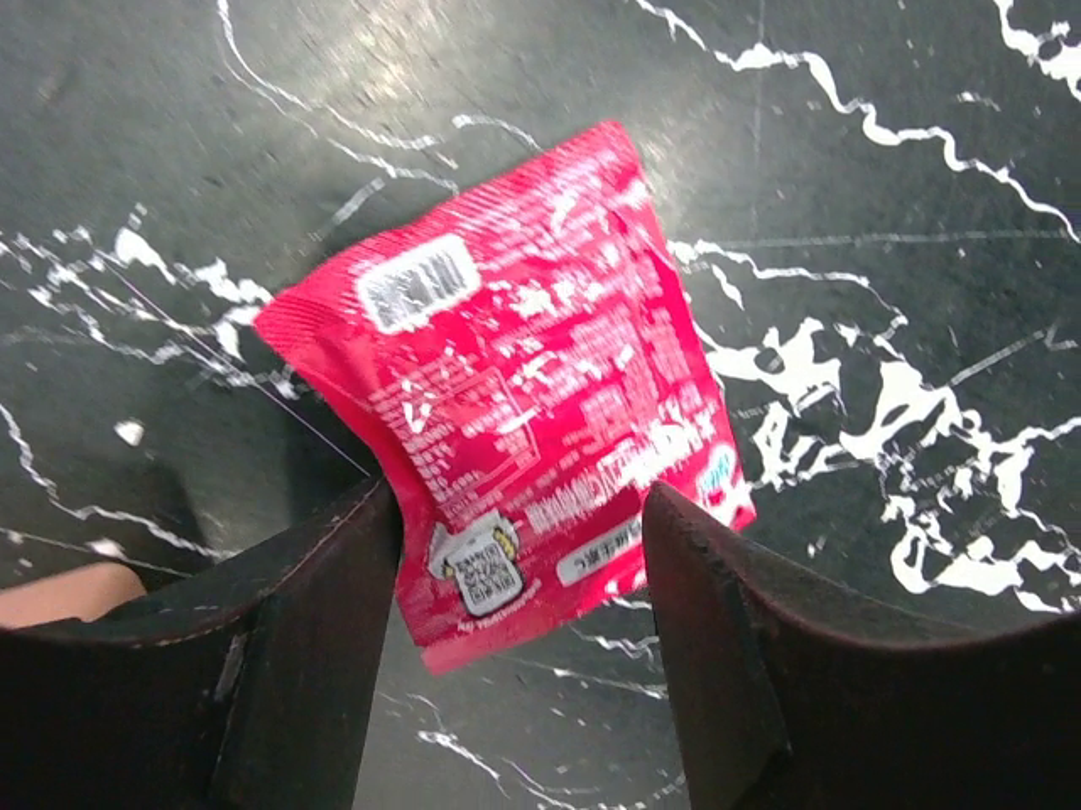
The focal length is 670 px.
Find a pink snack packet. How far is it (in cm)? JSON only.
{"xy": [504, 345], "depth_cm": 13.4}
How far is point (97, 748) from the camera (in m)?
0.05
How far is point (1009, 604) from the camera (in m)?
0.21
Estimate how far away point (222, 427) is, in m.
0.14
